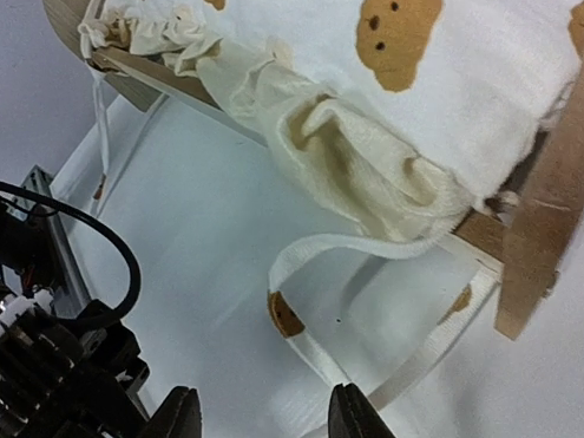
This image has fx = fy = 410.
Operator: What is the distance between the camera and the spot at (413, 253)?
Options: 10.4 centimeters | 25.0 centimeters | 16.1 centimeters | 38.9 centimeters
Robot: 16.1 centimeters
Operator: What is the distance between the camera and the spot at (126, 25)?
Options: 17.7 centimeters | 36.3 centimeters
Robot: 36.3 centimeters
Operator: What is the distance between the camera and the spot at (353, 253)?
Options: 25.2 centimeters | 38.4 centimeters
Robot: 25.2 centimeters
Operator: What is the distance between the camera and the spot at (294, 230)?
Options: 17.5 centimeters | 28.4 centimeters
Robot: 28.4 centimeters
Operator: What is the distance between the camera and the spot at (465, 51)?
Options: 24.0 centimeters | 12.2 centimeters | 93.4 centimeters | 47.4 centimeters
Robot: 12.2 centimeters
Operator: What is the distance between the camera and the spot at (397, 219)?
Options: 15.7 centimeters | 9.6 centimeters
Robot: 15.7 centimeters
